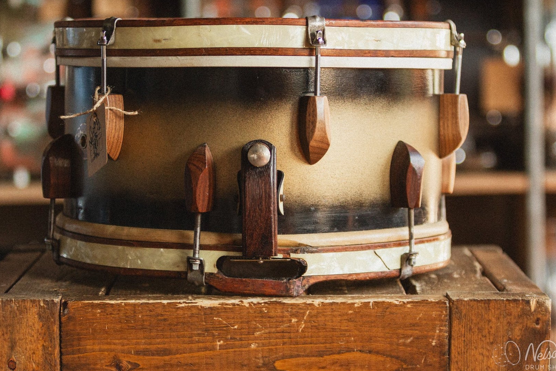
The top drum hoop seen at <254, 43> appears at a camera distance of thirty-six inches.
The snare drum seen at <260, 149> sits thirty-six inches from the camera.
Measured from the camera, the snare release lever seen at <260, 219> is thirty-six inches away.
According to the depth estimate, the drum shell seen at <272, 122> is thirty-seven inches from the camera.
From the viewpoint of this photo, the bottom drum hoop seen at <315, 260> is thirty-seven inches away.
